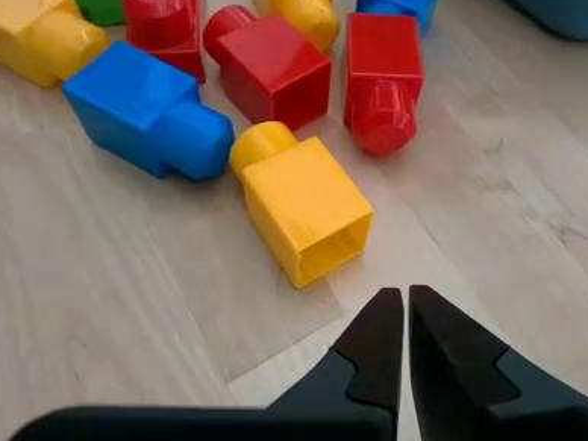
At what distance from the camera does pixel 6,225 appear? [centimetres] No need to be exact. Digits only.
20
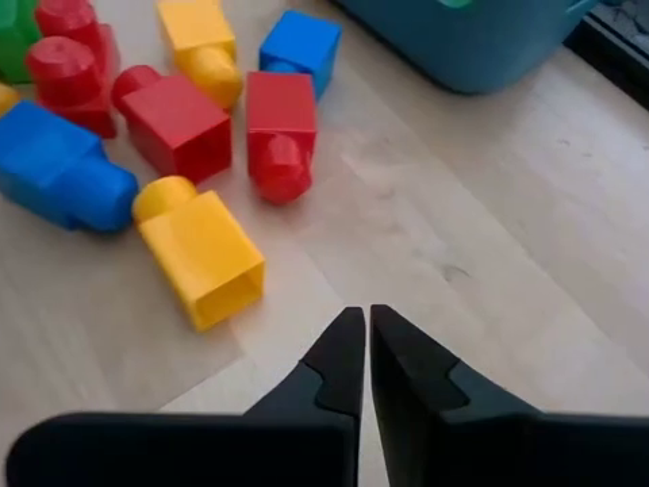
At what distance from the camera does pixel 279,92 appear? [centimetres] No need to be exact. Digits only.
20
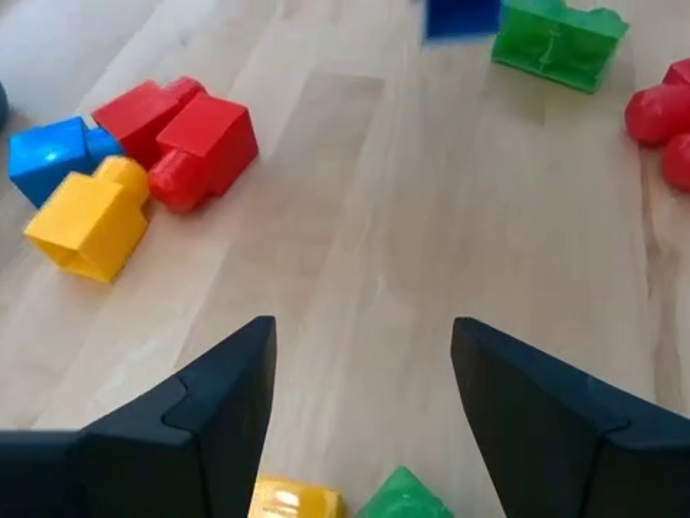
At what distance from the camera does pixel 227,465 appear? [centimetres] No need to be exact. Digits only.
7
